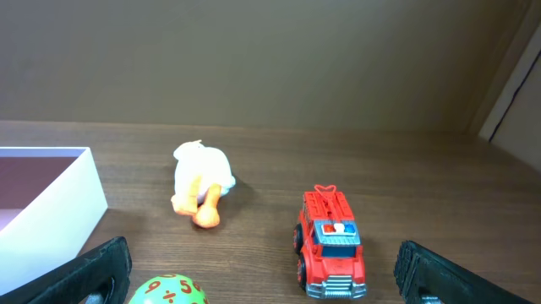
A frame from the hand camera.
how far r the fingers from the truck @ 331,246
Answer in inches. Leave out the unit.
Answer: 6.6
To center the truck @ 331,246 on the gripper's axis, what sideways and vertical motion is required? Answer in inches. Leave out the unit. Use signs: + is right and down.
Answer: 2.2, 4.2
